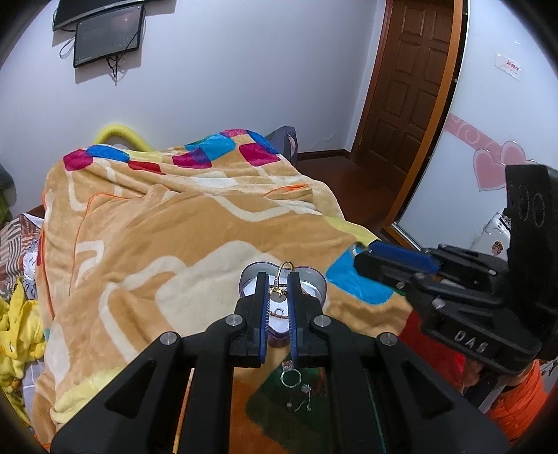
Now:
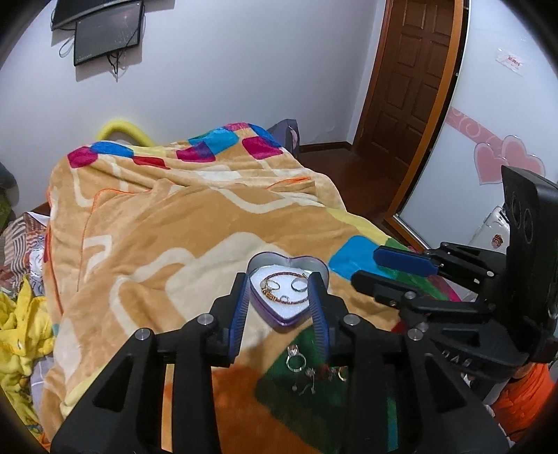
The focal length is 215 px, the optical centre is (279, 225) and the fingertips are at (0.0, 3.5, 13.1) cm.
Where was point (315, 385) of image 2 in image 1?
[311, 402]
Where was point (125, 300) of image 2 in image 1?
[114, 308]
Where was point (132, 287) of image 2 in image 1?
[121, 295]
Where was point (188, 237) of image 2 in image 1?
[181, 245]
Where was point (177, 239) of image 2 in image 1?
[170, 246]
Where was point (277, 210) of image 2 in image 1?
[273, 218]
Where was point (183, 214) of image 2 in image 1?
[177, 221]
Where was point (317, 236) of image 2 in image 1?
[313, 245]
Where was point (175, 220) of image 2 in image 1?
[168, 226]
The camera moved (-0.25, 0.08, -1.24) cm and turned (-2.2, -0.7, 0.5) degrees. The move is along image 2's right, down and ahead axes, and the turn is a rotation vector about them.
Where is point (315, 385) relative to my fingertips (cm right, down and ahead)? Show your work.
Same point in image 1: (311, 402)
Lens distortion: too large to triangulate
Estimated depth ≈ 17.5 cm
Right of the camera ≈ 3.7 cm
Down from the camera ≈ 16.6 cm
From the fingertips = (right, down, depth) − fingertips = (3.7, 16.6, 17.5) − (0.0, 3.5, 13.1) = (3.7, 13.1, 4.4) cm
Between the fingers? no
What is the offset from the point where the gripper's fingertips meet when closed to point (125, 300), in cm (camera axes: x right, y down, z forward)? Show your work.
Same point in image 1: (114, 308)
Lens distortion: too large to triangulate
Estimated depth ≈ 20.5 cm
Right of the camera ≈ -19.2 cm
Down from the camera ≈ 9.4 cm
From the fingertips = (right, down, depth) − fingertips = (-19.2, 9.4, 20.5) − (0.0, 3.5, 13.1) = (-19.2, 5.9, 7.4) cm
Between the fingers? no
